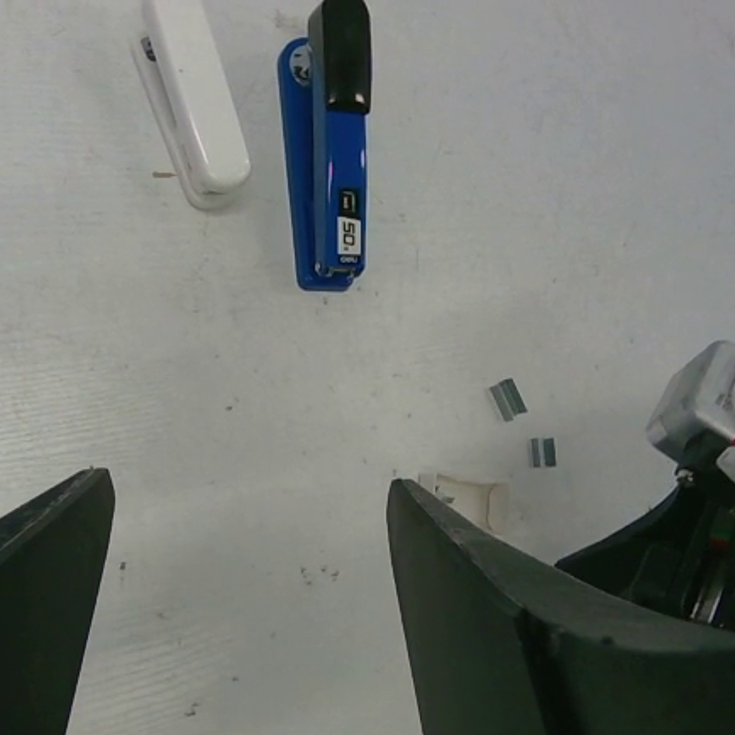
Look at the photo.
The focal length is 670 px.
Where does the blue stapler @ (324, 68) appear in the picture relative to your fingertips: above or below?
The blue stapler @ (324, 68) appears above the fingertips in the picture.
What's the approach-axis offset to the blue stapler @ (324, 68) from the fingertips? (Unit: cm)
It's 26.8 centimetres.
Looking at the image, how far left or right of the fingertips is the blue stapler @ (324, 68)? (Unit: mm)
29 millimetres right.
